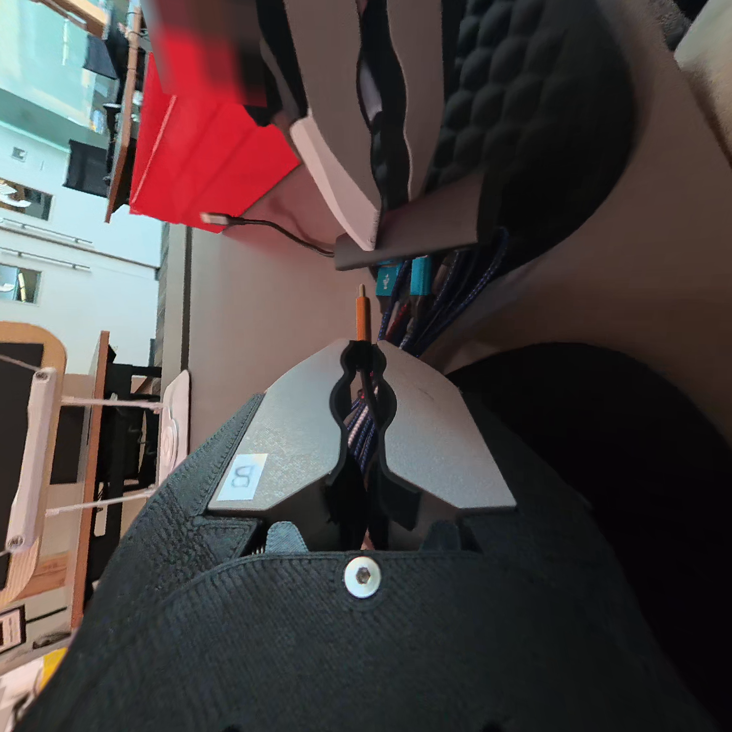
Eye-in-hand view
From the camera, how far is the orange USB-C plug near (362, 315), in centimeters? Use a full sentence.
Judging by eye, the orange USB-C plug near (362, 315) is 14 cm from the camera.

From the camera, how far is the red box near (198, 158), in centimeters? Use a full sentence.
Judging by eye, the red box near (198, 158) is 29 cm from the camera.

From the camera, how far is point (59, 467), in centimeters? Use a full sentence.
Judging by eye, point (59, 467) is 183 cm from the camera.

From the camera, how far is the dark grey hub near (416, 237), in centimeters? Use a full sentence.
Judging by eye, the dark grey hub near (416, 237) is 12 cm from the camera.

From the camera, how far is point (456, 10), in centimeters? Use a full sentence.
Judging by eye, point (456, 10) is 12 cm from the camera.

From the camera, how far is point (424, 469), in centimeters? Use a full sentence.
Judging by eye, point (424, 469) is 7 cm from the camera.

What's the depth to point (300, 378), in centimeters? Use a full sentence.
Point (300, 378) lies at roughly 10 cm from the camera.

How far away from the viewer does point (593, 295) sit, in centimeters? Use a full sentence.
Looking through the camera, point (593, 295) is about 11 cm away.

